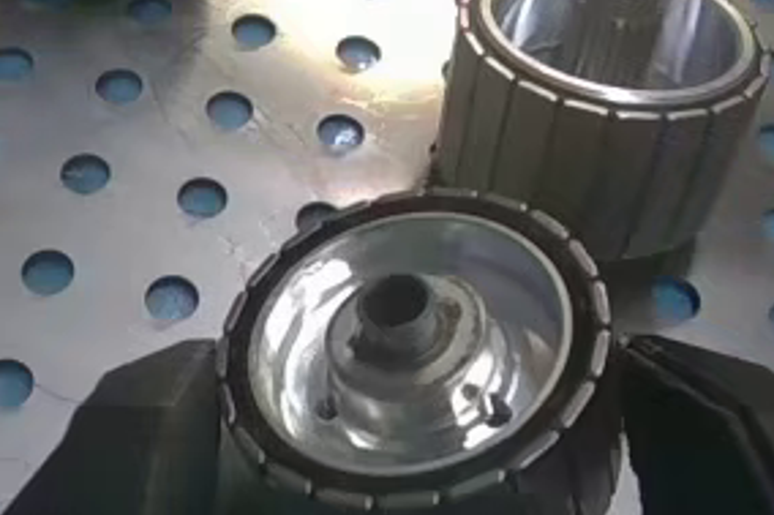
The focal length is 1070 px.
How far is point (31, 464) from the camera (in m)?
0.11
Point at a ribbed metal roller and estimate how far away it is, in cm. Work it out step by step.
Position in the image: (415, 358)
Opposite edges: (227, 421), (609, 379)
Apparent span = √((609 − 227)² + (421 − 379)²) = 384 px
Actual span ≈ 3.5 cm
Distance = focal length × actual span / apparent span = 1070 × 3.5 / 384 = 9.8 cm
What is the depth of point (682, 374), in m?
0.10
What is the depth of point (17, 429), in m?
0.11
